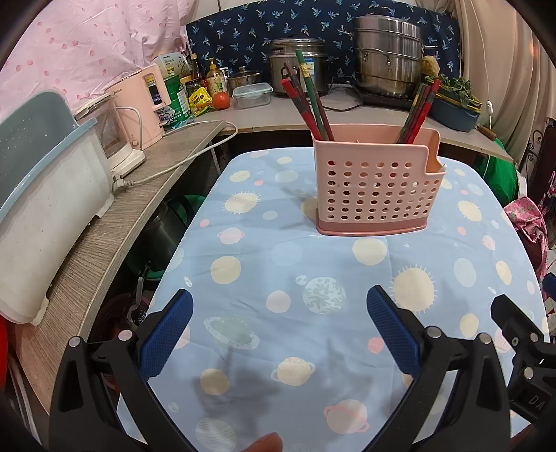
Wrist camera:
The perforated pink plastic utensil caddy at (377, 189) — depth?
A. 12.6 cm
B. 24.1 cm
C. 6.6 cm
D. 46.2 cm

B

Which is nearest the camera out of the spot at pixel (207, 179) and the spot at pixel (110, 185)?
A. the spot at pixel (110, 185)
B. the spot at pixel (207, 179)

A

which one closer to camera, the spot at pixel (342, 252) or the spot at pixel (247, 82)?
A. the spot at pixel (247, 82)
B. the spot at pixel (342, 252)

B

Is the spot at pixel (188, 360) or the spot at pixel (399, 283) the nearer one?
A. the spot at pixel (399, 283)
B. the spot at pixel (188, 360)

B

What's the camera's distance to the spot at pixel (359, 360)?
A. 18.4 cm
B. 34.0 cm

A

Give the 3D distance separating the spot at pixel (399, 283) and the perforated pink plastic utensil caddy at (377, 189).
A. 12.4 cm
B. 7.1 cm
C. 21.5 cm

A

